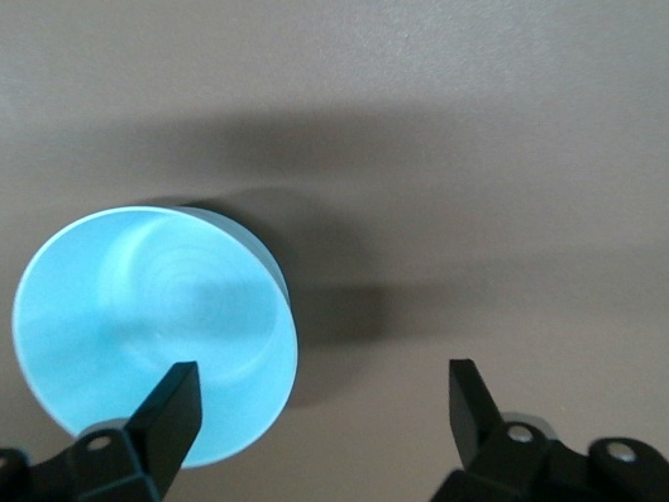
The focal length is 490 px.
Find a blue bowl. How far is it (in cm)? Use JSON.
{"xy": [135, 290], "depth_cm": 24.3}
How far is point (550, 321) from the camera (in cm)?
24.1
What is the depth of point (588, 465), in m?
0.10
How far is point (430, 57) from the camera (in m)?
0.21
